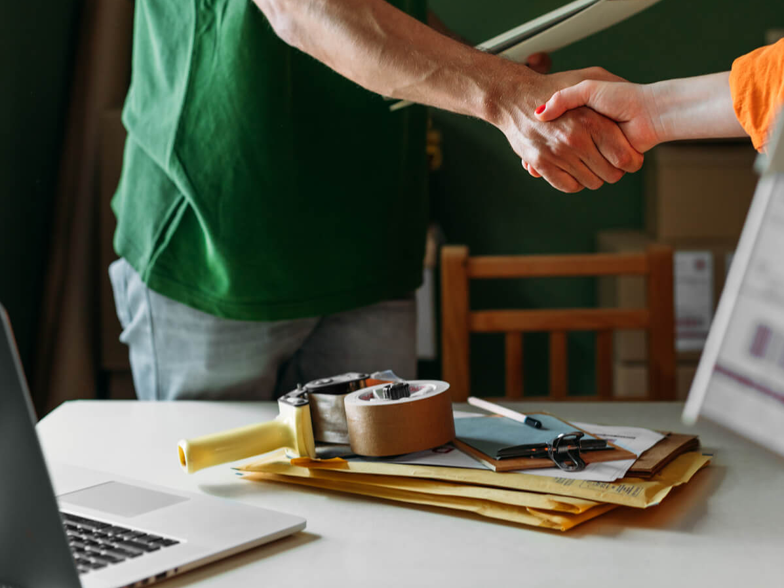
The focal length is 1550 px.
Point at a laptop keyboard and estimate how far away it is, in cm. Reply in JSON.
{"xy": [107, 542], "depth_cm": 118.6}
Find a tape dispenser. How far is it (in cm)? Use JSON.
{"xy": [338, 421], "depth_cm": 137.6}
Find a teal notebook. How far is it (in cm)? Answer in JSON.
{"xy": [507, 432], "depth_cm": 137.9}
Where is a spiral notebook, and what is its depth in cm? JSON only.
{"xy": [570, 21], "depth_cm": 157.3}
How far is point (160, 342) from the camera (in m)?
1.69
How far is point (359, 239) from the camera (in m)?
1.73
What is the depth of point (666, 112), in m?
1.57
